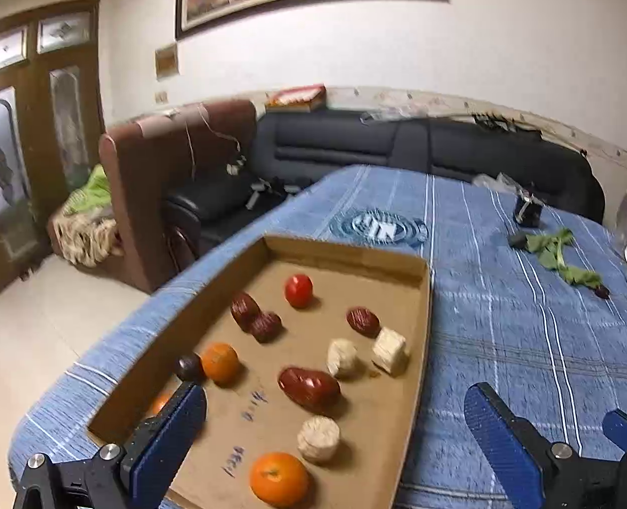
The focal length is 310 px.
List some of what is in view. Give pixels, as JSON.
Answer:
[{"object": "cardboard tray", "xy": [415, 328]}]

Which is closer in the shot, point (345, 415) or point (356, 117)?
point (345, 415)

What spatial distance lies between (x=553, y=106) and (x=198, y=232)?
1.832 metres

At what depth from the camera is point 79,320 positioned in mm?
1394

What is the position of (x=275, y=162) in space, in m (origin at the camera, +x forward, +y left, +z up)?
(1.596, 0.204, 0.495)

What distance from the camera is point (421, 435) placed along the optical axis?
0.608 ft

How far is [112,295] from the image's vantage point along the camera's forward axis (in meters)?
1.577

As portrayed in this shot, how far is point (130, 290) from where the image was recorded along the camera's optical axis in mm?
1603

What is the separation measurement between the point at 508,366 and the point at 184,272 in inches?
15.14

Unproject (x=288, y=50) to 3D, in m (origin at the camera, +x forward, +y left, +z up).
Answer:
(1.586, 0.174, 1.254)

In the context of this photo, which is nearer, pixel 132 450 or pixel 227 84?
pixel 132 450

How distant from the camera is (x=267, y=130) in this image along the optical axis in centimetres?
161.2

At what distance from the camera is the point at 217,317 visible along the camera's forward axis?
11.77 inches

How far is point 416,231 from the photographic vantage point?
0.463 m

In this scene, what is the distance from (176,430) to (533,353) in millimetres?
313

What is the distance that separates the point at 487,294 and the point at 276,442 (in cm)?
28.3

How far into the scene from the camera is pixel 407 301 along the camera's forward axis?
315 mm

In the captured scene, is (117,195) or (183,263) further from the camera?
(183,263)
